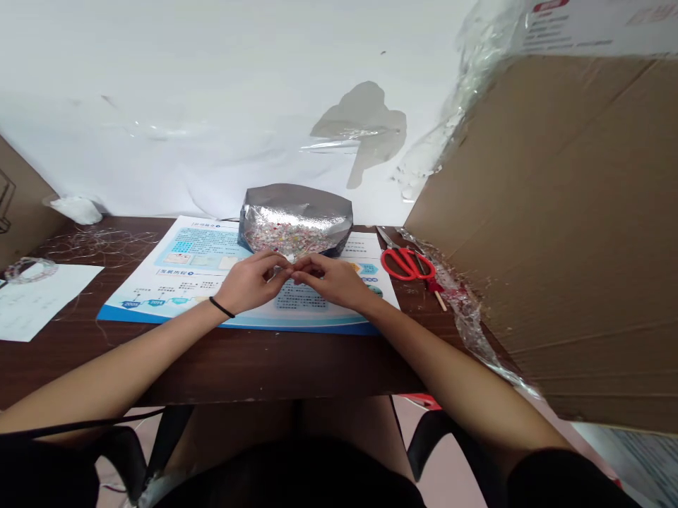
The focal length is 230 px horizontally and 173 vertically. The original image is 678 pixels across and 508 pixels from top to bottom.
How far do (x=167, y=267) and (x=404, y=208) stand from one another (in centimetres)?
48.2

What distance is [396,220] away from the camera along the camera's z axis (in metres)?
0.543

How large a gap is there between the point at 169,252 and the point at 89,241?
0.150 m

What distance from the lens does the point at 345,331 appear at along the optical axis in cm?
31.6

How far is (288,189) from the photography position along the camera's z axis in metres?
0.420

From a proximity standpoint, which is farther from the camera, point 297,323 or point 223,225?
point 223,225

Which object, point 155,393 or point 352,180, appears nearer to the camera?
point 155,393

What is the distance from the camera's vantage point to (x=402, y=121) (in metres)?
0.345

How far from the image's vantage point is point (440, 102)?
1.071 feet

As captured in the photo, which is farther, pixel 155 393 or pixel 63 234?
pixel 63 234

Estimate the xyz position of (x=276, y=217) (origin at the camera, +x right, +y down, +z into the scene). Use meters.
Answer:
(-0.131, -0.103, 0.459)

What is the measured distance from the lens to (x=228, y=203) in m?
0.405

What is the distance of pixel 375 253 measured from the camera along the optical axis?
0.461 metres

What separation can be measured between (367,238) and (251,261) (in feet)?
0.946

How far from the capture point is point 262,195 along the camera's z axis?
0.415 metres

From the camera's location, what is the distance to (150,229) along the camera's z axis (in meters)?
0.392

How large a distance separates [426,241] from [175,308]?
47.0 centimetres

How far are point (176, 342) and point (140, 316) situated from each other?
111mm

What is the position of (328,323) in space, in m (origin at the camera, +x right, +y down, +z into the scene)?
(-0.016, 0.126, 0.310)

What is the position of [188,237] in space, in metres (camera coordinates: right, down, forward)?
(-0.288, -0.043, 0.394)

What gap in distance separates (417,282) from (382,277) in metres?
0.066
